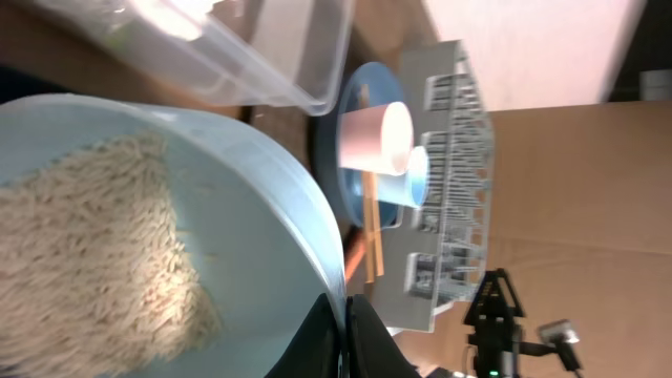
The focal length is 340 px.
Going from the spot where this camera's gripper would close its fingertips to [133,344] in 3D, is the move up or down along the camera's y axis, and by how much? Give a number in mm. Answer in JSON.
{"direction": "down", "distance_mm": 27}

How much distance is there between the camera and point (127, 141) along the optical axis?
0.371 ft

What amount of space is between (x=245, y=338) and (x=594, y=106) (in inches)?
48.63

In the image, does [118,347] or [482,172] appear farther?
[482,172]

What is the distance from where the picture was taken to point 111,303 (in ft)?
0.422

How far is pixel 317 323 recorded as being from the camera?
7.4 cm

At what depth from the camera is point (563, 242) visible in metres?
0.997

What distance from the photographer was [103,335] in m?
0.128

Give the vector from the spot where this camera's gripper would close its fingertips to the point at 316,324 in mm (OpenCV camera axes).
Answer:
(-4, -4, -21)

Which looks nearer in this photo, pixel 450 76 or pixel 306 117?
pixel 306 117

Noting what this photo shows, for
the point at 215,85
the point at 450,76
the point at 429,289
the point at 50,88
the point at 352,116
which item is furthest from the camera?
the point at 450,76

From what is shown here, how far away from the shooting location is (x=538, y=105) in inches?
40.51

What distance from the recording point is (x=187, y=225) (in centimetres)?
13.2

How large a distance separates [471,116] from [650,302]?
70.5 cm

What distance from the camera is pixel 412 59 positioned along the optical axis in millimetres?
582

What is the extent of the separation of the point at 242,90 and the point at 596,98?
1.088 meters

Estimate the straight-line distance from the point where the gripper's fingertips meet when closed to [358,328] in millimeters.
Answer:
24

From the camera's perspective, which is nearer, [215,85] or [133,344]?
[133,344]

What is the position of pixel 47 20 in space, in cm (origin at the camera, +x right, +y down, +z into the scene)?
(-15.1, -8.8, 17.5)

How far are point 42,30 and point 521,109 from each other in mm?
1198

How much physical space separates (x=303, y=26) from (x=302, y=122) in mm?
118

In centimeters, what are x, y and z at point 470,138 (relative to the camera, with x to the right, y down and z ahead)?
(30.7, -12.0, 79.0)

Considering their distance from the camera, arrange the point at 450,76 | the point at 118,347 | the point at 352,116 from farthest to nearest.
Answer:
the point at 450,76 > the point at 352,116 > the point at 118,347

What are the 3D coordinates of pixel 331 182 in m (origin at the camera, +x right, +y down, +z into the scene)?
(-0.008, -0.008, 0.354)

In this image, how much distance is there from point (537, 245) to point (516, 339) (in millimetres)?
697

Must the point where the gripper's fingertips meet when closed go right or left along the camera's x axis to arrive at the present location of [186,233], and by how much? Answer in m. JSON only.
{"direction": "left", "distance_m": 0.059}

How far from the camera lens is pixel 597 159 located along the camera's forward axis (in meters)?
0.991
